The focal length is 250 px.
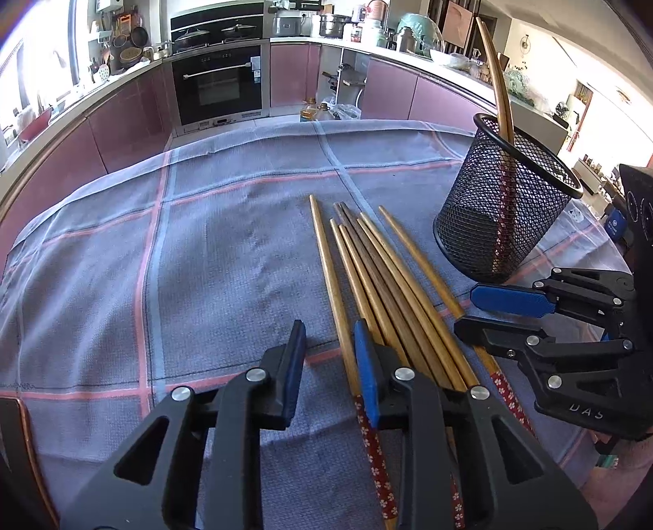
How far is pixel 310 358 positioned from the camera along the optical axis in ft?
0.398

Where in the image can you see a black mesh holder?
(502, 208)

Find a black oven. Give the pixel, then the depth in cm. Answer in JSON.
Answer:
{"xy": [216, 85], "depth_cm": 158.6}

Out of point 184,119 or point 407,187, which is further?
point 184,119

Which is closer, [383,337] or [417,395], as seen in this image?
[417,395]

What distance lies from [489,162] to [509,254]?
65 millimetres

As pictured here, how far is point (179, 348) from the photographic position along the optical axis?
11.4 centimetres

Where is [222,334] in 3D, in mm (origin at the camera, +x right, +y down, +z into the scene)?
(-57, 39, 122)

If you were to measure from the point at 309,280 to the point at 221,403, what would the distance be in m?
0.096

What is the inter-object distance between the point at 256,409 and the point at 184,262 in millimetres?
118

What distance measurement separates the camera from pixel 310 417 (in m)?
0.103

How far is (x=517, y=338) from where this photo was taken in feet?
0.323

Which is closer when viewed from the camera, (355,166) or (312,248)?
(312,248)

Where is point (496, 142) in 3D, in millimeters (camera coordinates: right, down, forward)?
(90, -64, 101)

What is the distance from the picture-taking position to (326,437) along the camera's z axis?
0.097 m

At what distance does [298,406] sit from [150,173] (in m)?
0.253

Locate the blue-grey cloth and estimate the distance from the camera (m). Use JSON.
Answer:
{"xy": [163, 253], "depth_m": 0.148}

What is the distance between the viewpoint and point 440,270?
16.6cm

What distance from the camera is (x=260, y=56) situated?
1513mm

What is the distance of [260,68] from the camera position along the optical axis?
1.606 meters
